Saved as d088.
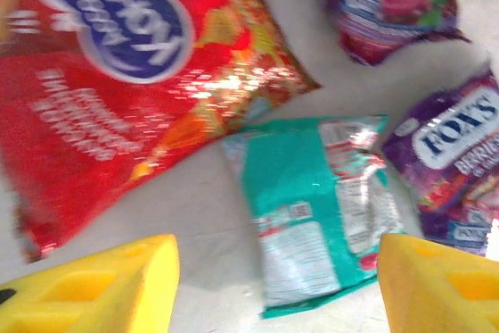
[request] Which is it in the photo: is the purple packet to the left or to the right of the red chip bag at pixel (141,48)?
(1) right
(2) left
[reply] (1)
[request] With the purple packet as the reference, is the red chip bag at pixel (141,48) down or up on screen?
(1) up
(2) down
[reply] (1)
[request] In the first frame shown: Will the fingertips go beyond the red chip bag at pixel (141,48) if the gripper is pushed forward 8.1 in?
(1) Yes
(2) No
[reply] (1)
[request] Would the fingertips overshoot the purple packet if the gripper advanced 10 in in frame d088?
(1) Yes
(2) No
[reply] (1)
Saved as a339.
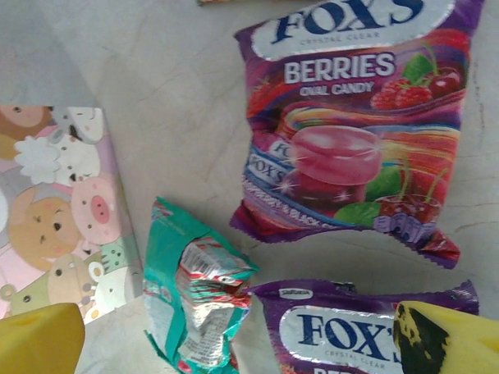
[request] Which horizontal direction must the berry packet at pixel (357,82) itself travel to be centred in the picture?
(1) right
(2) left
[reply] (2)
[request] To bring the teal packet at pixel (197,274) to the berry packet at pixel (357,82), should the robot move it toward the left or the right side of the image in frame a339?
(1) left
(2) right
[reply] (2)
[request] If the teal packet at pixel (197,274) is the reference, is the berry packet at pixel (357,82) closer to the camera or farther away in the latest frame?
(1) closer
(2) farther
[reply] (1)
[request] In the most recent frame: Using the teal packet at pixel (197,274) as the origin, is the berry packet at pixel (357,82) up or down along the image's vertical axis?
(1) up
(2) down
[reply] (1)
